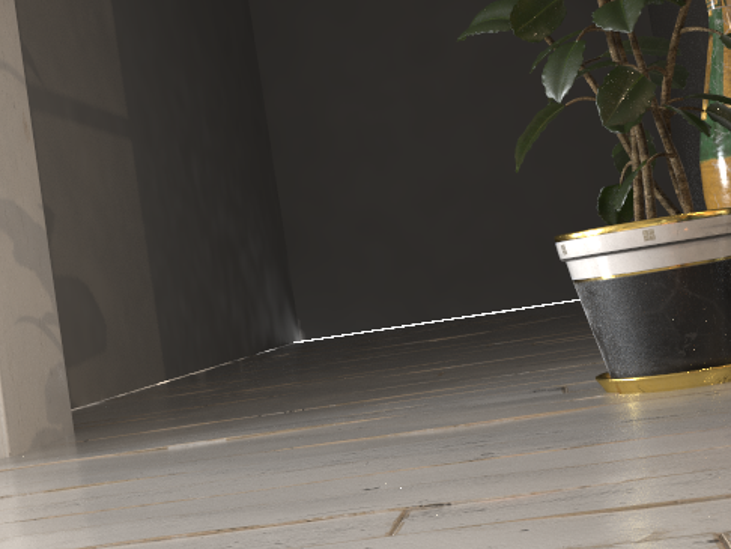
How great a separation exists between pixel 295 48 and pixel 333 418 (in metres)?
6.61

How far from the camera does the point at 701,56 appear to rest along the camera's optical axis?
6.68m

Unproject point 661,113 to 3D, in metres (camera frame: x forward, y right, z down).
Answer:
(2.42, 0.53, -0.29)

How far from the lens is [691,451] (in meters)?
1.61

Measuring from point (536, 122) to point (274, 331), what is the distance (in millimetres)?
5828

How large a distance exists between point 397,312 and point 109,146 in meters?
3.78

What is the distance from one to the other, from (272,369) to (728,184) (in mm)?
2850

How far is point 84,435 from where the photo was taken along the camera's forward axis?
334 centimetres

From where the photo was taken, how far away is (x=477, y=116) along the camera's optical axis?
8906 millimetres

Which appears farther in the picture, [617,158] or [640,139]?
[617,158]

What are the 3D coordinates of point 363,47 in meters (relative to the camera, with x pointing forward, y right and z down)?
(9.01, -0.01, -1.55)

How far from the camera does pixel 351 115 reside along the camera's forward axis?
355 inches

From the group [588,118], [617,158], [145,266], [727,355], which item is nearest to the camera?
[727,355]

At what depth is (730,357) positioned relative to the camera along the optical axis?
2.36 metres

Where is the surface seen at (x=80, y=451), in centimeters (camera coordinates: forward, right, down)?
(289, -62, 38)

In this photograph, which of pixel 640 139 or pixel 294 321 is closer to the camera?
pixel 640 139

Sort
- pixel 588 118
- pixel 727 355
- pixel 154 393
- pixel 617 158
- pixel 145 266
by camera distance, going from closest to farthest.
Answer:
pixel 727 355 → pixel 617 158 → pixel 154 393 → pixel 145 266 → pixel 588 118

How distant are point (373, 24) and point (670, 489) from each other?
7861 mm

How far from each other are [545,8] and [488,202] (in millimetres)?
6457

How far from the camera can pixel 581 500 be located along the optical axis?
1395 millimetres

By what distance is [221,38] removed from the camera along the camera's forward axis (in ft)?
26.4

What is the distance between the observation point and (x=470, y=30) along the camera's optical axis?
2.65m
